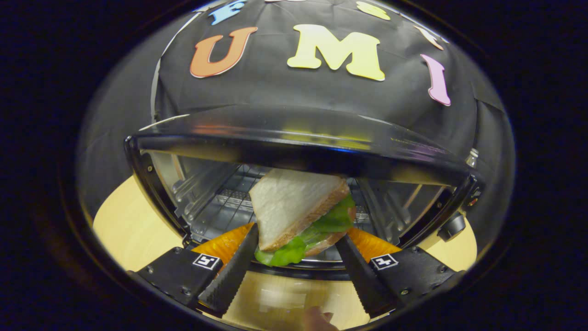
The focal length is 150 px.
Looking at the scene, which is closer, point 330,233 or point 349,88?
point 330,233

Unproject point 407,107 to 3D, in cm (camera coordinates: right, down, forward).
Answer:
(44.2, -27.5, 41.8)

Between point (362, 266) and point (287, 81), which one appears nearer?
point (362, 266)

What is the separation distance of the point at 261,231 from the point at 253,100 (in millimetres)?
501

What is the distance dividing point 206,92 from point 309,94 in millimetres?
419

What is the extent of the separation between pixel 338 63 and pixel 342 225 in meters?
0.571

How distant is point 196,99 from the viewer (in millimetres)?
463

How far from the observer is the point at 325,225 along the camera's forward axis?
11.6cm

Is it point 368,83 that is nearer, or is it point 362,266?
point 362,266

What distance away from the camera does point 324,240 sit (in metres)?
0.116

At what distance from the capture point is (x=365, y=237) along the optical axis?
0.355 ft

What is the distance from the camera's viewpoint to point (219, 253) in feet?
0.271

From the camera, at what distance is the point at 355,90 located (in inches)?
17.01

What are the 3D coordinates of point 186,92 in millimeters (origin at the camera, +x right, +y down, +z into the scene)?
(-497, -393, 442)

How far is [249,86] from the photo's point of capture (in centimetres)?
44.4

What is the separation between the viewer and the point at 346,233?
4.65 inches

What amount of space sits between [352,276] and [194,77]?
2.627ft
